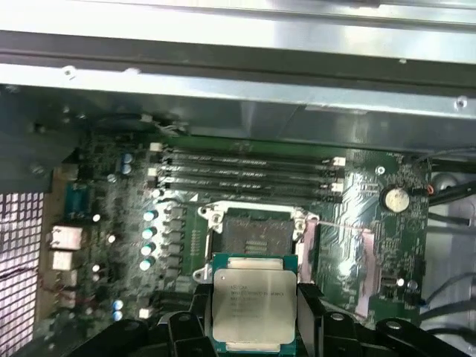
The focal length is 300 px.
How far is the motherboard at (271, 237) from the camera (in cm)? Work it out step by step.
Real size ≈ 30.8 cm
Edge pixels: (54, 233), (425, 240)
Size in the image = sqrt((425 - 54)^2 + (240 - 233)^2) = 371 px
Depth = focal length * real size / size in the image = 300 * 30.8 / 371 = 24.9 cm
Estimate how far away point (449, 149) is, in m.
0.215
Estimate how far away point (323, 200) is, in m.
0.253
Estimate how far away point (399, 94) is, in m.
0.103
